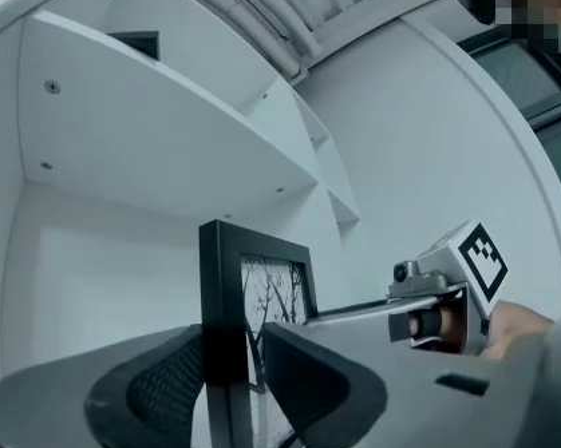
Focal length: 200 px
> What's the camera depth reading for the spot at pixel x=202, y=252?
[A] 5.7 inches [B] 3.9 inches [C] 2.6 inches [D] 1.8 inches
[B] 3.9 inches
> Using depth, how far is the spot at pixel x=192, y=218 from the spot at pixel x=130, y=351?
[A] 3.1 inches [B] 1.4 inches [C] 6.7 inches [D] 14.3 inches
[D] 14.3 inches
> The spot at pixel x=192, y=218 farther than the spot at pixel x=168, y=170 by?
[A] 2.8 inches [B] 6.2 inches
[B] 6.2 inches
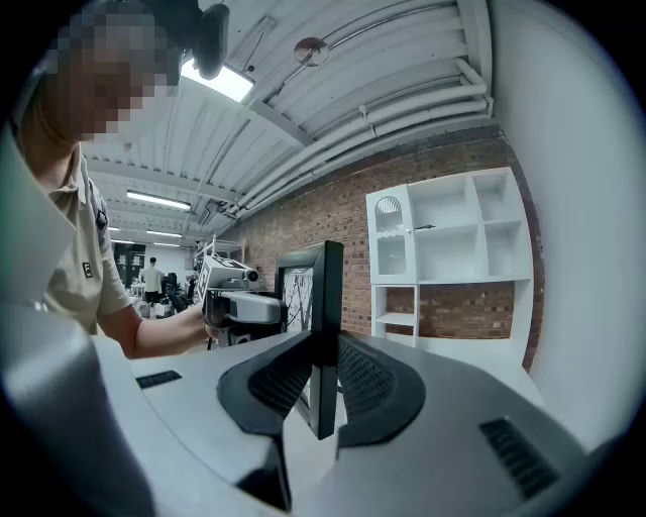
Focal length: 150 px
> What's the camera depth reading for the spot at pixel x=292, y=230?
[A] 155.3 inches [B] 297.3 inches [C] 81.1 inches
[C] 81.1 inches
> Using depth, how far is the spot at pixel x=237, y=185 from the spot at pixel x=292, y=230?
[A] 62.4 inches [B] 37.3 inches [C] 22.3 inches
[A] 62.4 inches
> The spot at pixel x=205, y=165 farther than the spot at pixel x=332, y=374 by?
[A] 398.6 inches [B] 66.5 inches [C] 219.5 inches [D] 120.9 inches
[B] 66.5 inches
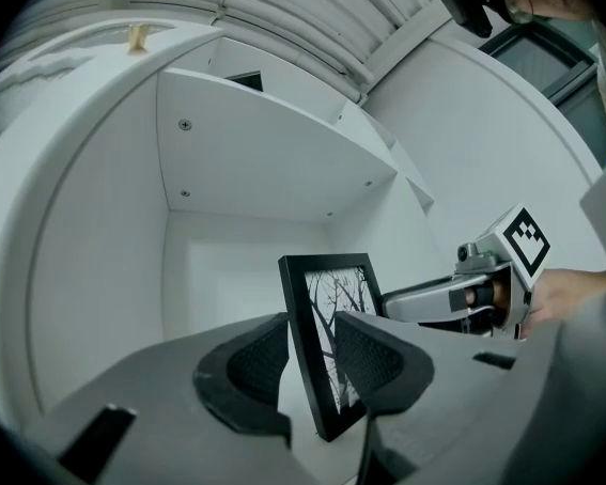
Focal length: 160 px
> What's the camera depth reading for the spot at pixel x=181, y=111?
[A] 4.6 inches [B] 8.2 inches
[A] 4.6 inches
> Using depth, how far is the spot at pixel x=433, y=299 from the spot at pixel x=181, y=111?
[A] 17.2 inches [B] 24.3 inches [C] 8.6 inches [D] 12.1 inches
[D] 12.1 inches
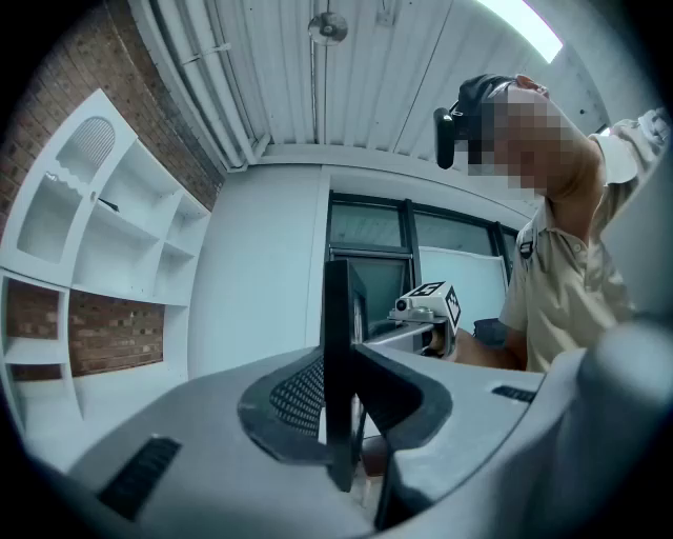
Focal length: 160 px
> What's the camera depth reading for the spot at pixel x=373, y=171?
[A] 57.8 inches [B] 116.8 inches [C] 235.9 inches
[A] 57.8 inches
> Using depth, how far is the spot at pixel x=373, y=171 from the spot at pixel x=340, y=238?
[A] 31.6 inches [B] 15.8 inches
[A] 31.6 inches
